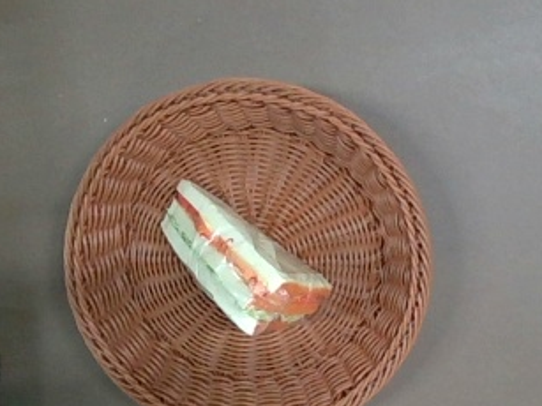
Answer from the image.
The surface at 482,380 — depth?
59.2 cm
i need the depth for the surface at 240,309
49.5 cm
How far into the scene is the surface at 345,179, counting from the camera?
57.7 cm
How far back from the lens is the surface at 233,350?
60.2 cm
Range to the surface at 69,228?
56.6 cm
Estimate the camera's range to the surface at 110,385.
62.8 cm
I'd like the distance from the camera to the surface at 415,0.
57.0 cm
